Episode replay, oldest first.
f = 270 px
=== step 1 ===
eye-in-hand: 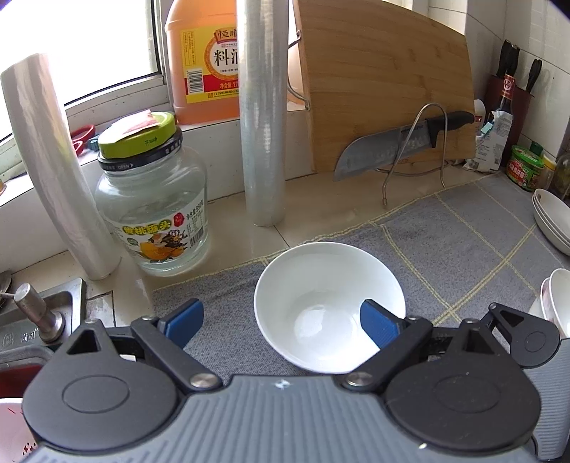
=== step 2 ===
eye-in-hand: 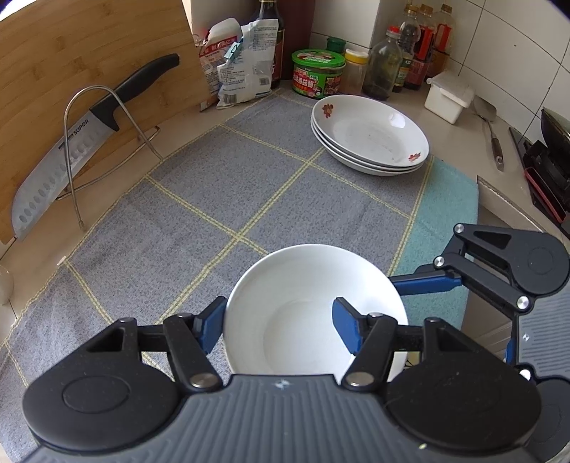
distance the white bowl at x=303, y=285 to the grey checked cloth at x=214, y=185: 0.203 m
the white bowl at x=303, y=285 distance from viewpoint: 0.169 m
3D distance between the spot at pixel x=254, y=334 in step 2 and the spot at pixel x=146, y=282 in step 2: 0.151 m
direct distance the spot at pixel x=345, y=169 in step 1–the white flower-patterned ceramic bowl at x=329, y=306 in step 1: 0.169 m
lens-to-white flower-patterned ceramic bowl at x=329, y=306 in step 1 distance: 0.231 m
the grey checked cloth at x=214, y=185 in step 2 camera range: 0.318 m
